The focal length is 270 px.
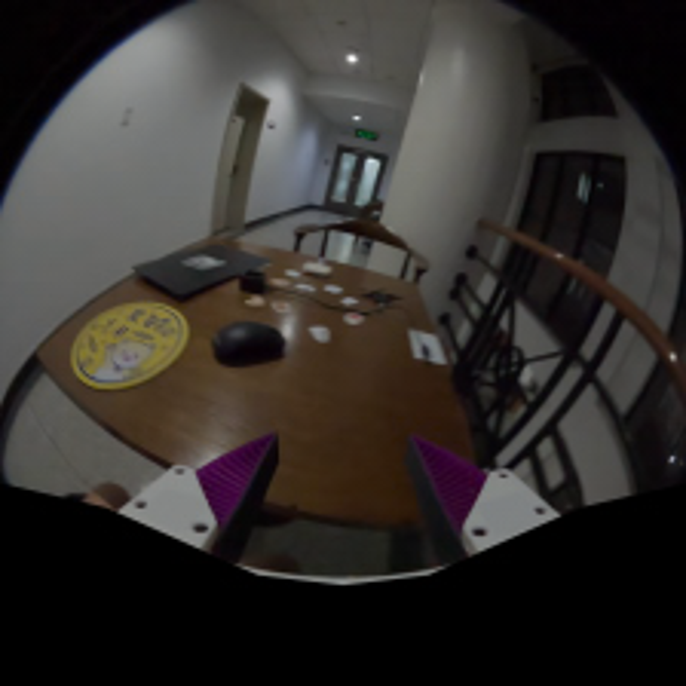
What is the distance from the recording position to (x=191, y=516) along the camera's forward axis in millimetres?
65

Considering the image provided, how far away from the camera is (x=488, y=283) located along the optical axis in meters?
3.28

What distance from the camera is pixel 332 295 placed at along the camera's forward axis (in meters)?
0.60

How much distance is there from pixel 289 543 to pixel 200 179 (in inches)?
120.46

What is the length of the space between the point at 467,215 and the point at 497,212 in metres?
0.27

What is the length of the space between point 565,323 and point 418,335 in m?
4.17

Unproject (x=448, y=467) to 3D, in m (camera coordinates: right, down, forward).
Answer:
(0.050, 0.060, 0.111)

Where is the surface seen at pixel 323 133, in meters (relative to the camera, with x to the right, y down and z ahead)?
(-0.493, -5.041, 4.980)

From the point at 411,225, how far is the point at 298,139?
416.0 cm

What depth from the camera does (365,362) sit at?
1.369 ft

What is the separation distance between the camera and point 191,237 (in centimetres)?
240.8

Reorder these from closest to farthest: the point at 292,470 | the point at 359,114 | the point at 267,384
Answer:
the point at 292,470, the point at 267,384, the point at 359,114

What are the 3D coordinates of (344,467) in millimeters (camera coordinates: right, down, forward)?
(1, 129, 257)

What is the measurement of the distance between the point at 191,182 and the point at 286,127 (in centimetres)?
241.0

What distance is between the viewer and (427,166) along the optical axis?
1328mm

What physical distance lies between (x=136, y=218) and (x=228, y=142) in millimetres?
1778

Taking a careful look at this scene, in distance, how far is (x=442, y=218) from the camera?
1.40 m

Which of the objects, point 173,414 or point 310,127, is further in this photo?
point 310,127

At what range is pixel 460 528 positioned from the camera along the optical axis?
0.219 ft

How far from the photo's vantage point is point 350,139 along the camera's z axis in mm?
5341

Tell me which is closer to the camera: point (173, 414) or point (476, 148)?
point (173, 414)

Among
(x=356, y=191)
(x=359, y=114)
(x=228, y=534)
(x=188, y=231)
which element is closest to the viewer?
(x=228, y=534)

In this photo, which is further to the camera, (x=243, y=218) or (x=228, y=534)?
(x=243, y=218)
